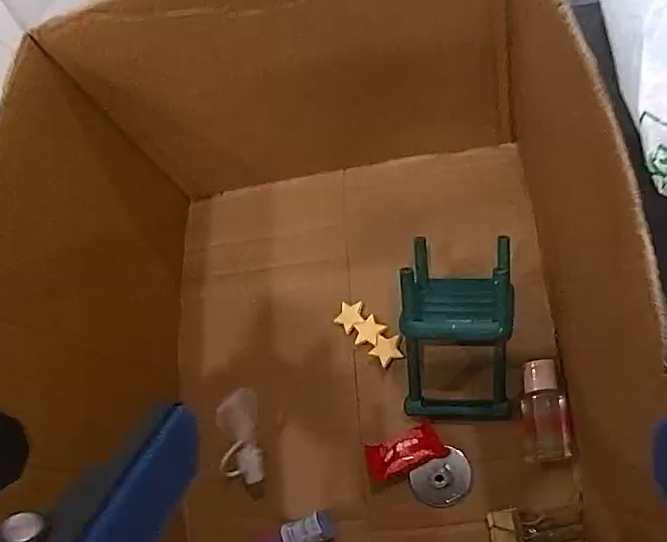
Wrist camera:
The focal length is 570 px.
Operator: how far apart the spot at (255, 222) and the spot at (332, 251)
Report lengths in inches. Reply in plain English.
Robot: The real-world distance between the spot at (255, 222) and the spot at (332, 251) is approximately 2.7 inches.
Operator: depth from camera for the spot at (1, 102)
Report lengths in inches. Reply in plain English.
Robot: The spot at (1, 102) has a depth from the camera of 10.0 inches.
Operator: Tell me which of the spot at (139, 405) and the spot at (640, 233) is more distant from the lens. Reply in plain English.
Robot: Comparing the spot at (640, 233) and the spot at (139, 405), the more distant object is the spot at (139, 405).
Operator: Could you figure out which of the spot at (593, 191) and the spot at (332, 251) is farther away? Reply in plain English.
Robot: Looking at the spot at (593, 191) and the spot at (332, 251), the one further back is the spot at (332, 251).
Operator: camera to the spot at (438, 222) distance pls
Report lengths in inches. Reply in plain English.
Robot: In this image, the depth of the spot at (438, 222) is roughly 15.2 inches.
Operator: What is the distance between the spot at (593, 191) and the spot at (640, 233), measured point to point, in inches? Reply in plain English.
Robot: The direct distance between the spot at (593, 191) and the spot at (640, 233) works out to 1.9 inches.
